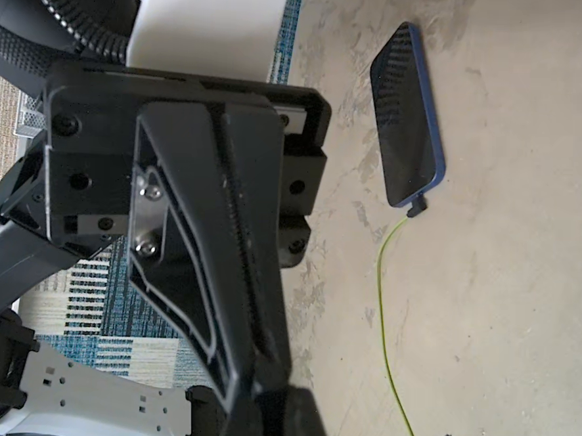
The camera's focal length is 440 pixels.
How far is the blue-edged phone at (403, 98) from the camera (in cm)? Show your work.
Real span ≈ 15.3 cm
Opposite edges: (394, 32), (418, 198)
Apparent span = √((418 − 394)² + (198 − 32)²) = 168 px
Distance = focal length × real span ÷ apparent span = 440 × 15.3 ÷ 168 = 40.1 cm
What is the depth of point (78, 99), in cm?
13.7
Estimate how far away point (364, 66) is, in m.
0.493
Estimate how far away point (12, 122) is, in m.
0.713
